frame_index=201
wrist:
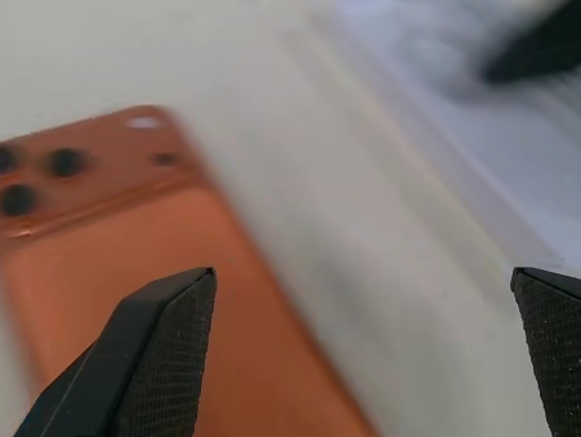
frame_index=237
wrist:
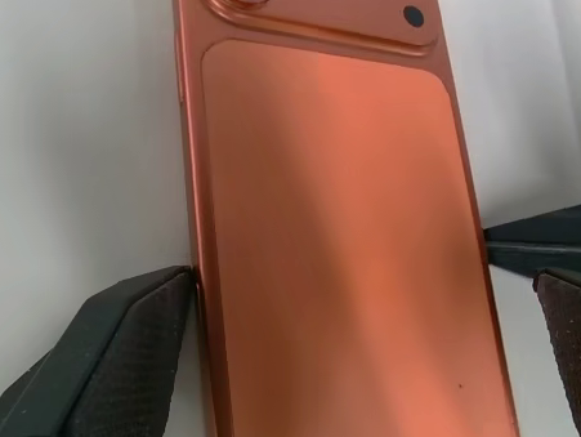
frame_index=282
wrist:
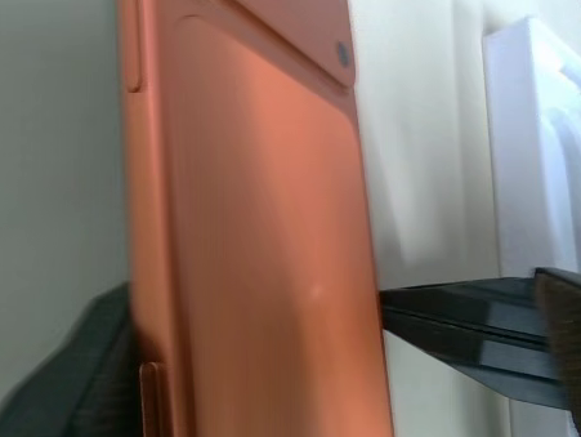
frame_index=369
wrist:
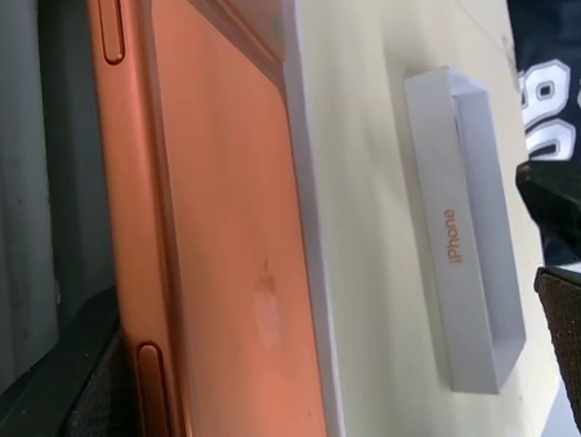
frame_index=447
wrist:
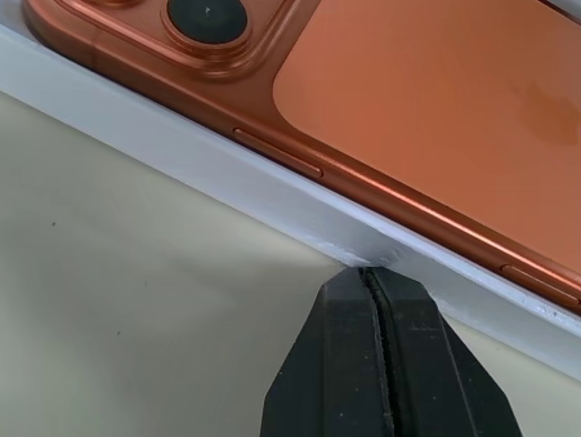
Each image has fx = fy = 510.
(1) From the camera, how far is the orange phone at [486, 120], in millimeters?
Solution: 97
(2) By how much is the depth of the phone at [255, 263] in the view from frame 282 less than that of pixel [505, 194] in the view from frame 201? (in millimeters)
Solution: 118
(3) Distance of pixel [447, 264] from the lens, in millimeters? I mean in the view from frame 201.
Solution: 186
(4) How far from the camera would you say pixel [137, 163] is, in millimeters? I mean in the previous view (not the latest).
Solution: 72
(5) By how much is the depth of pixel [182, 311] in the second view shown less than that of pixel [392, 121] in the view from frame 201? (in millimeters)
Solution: 135
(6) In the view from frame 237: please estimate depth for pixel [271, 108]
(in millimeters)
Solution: 104
